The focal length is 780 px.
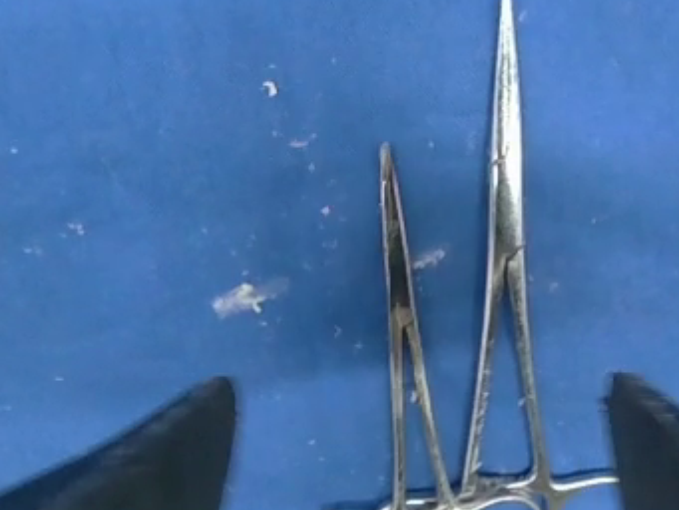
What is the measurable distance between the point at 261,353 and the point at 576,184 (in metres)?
0.08

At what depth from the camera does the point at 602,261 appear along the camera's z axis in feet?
0.60

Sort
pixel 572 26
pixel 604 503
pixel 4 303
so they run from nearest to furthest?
pixel 572 26 → pixel 4 303 → pixel 604 503

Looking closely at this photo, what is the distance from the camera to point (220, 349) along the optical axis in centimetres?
18.9

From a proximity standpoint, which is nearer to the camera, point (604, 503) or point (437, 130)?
point (437, 130)

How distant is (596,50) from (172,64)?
90 millimetres

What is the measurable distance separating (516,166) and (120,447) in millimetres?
104

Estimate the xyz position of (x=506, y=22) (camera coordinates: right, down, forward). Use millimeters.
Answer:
(35, -49, 161)

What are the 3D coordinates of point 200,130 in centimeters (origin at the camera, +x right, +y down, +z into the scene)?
(-2.9, -2.6, 17.1)

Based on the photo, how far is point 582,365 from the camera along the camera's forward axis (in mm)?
192

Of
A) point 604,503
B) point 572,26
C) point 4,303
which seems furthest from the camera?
point 604,503

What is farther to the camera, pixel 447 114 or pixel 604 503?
pixel 604 503

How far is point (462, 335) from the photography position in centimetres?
18.9

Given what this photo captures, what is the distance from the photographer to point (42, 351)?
0.19m

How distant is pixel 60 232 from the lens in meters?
0.18

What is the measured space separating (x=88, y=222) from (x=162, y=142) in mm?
24

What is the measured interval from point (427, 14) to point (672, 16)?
0.179ft

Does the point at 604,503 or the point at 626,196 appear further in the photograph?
the point at 604,503

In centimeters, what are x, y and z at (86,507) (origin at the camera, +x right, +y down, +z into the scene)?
(-2.8, 2.8, 9.3)

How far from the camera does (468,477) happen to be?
203 mm

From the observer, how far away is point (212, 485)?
5.40 inches

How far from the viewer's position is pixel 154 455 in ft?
0.36
